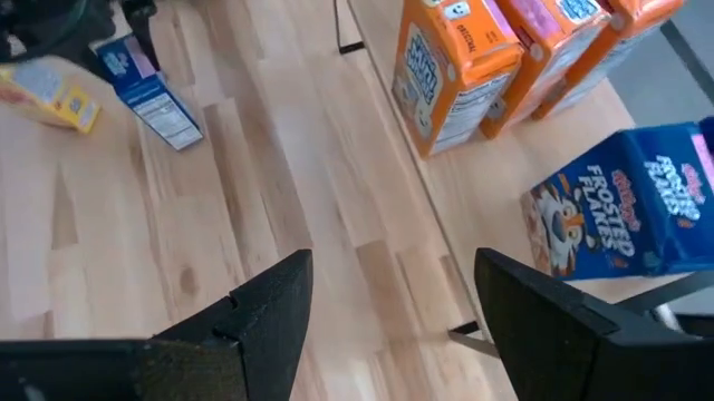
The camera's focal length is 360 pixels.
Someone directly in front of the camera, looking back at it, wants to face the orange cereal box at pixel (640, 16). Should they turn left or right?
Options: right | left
left
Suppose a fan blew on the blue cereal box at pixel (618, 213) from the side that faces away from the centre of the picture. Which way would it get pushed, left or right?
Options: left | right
left
